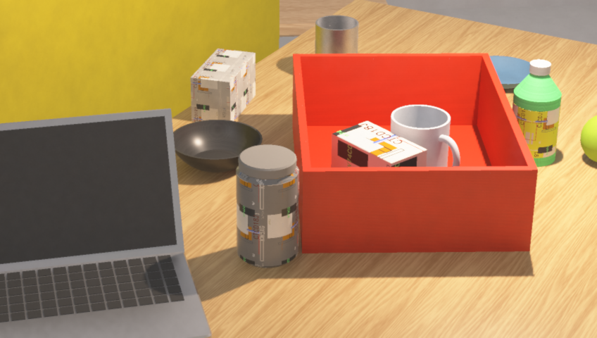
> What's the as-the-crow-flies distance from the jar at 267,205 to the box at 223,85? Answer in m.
0.45m
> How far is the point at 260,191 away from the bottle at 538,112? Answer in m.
0.50m
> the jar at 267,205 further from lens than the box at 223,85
Nope
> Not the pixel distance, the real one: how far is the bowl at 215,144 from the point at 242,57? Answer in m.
0.20m
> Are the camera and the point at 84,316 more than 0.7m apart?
Yep
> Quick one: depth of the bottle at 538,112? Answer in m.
1.98m
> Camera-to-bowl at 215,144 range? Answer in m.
2.05m
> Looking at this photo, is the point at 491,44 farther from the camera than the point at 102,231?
Yep
